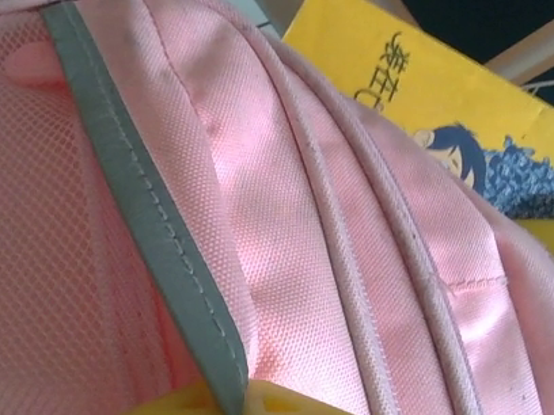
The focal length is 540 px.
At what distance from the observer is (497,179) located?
292mm

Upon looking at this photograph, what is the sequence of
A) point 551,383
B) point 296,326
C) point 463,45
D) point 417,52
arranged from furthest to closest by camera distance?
point 463,45 → point 417,52 → point 551,383 → point 296,326

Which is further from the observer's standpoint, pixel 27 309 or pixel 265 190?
pixel 265 190

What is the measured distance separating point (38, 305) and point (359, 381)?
7.1 centimetres

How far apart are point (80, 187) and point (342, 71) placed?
21.4cm

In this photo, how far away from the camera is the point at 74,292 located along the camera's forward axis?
0.10m

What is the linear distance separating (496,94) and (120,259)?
24.5 cm

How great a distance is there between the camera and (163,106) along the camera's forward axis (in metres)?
0.11

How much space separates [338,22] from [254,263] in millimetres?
212

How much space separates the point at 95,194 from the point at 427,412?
0.308ft

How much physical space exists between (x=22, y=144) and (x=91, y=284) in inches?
1.28

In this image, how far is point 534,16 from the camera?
0.59m

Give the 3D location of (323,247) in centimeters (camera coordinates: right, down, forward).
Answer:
(1.1, 0.9, 12.8)

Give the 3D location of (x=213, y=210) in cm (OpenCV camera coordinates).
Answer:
(-1.3, 0.1, 10.6)

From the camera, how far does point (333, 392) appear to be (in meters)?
0.12

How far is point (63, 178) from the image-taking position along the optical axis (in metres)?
0.10

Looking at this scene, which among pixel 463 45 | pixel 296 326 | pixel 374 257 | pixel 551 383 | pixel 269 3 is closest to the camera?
pixel 296 326

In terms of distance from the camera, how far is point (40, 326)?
0.10m

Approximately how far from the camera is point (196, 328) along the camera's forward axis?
0.08 metres

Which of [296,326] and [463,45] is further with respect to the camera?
[463,45]

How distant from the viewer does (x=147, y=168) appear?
90 mm

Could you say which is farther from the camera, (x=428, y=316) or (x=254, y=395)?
(x=428, y=316)

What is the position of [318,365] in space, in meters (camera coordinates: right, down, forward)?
(0.009, 0.034, 0.116)
